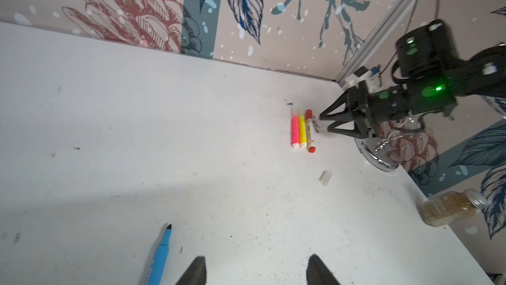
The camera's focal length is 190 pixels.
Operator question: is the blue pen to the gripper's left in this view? Yep.
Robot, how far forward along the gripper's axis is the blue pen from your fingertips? Roughly 0.064 m.
